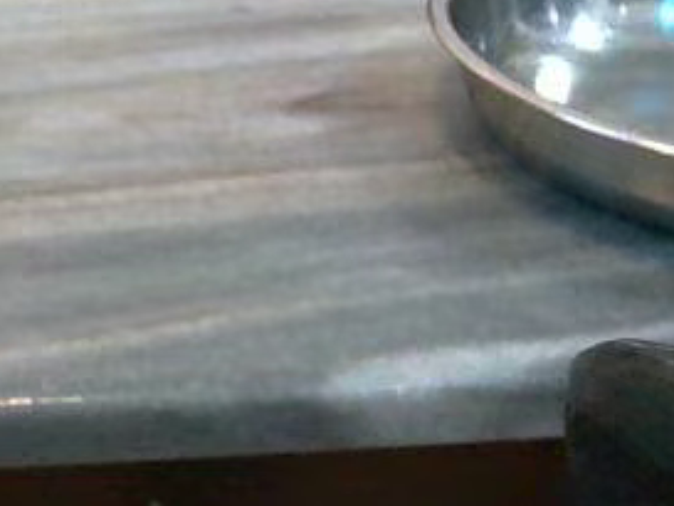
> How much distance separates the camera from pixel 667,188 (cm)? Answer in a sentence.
The camera is 22.5 centimetres from pixel 667,188.
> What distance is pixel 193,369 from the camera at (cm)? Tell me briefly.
About 19.3 centimetres from the camera.
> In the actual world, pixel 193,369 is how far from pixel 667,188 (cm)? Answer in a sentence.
I get 10.8 centimetres.
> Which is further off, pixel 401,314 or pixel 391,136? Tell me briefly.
Pixel 391,136, by depth.
